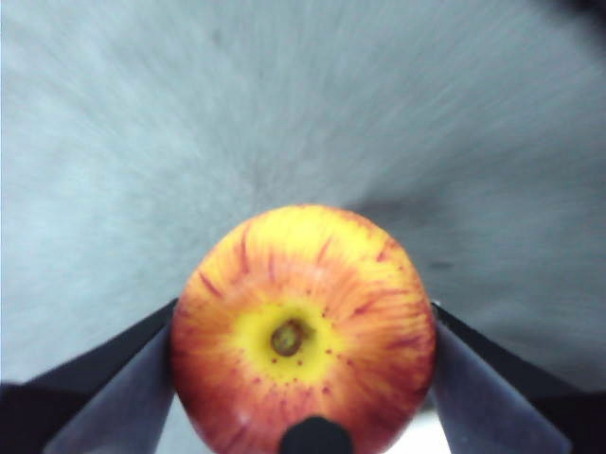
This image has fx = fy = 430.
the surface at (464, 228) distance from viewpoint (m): 0.178
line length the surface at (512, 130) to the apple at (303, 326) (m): 0.131
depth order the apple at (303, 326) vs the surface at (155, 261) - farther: surface at (155, 261)
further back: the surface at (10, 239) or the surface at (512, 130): surface at (10, 239)
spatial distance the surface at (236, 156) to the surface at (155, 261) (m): 0.060
